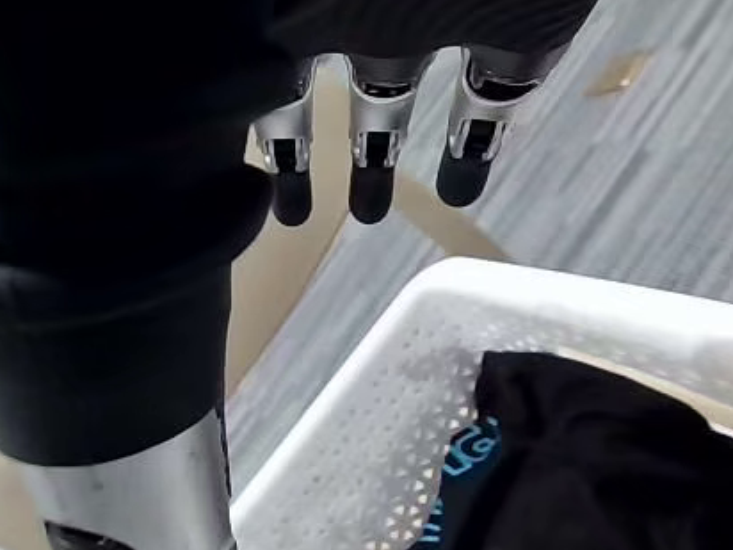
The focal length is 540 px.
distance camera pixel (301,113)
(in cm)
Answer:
16.2 centimeters
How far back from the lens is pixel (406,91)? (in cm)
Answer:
16.5 centimeters
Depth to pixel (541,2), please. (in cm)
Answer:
8.6 centimeters
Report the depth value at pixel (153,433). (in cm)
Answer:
6.2 centimeters
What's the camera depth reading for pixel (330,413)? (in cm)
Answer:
28.1 centimeters
